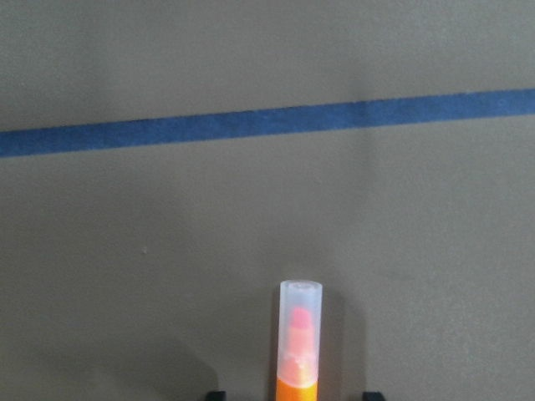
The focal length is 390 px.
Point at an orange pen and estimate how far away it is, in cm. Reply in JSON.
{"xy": [299, 317], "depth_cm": 14.4}
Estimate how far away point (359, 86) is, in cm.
14.7
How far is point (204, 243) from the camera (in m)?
0.15
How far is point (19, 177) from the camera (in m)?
0.15
